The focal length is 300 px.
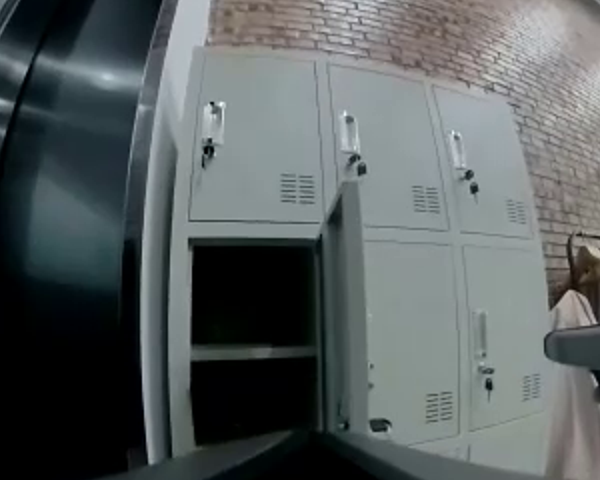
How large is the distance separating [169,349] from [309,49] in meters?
1.302

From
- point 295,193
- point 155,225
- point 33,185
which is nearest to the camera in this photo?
point 33,185

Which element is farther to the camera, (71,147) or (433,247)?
(433,247)

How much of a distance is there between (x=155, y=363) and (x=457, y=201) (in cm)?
71.8

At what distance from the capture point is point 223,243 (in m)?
0.574

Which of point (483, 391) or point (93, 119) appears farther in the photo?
point (483, 391)

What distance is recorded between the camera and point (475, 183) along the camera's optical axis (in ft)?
2.292

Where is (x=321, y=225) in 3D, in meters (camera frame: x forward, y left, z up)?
(0.611, -0.042, 0.031)

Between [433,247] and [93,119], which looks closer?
[93,119]

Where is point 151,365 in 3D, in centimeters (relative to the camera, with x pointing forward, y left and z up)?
(42.1, 23.9, -19.4)

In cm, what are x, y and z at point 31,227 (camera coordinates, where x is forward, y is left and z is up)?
(33.5, 36.7, 3.3)

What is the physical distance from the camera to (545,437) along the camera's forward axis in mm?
556

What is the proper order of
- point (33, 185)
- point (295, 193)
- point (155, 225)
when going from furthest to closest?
point (295, 193), point (155, 225), point (33, 185)

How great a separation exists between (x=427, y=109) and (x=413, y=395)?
68.8 centimetres

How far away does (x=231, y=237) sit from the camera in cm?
57.7

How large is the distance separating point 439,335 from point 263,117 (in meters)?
0.605

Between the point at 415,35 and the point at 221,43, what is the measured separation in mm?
936

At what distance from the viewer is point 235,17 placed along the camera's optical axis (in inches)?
48.92

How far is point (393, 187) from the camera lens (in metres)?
0.660

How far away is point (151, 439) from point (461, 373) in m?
0.618

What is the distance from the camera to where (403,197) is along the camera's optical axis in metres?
0.657

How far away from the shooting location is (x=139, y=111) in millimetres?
427

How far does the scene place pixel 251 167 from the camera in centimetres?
62.3
